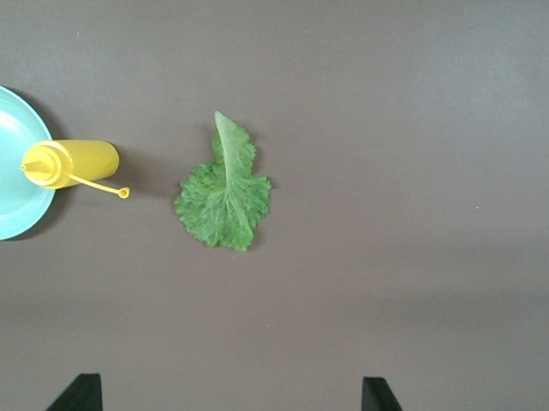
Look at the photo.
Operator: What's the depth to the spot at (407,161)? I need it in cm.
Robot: About 56.6 cm.
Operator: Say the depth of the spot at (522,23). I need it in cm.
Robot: The depth is 54.3 cm.
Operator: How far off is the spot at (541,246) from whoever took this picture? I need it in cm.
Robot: The spot at (541,246) sits about 58.3 cm away.
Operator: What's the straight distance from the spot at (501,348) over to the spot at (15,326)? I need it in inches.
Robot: Approximately 26.5 in.
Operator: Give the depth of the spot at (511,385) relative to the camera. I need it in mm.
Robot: Close to 613 mm.
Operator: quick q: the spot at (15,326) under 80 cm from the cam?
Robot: Yep
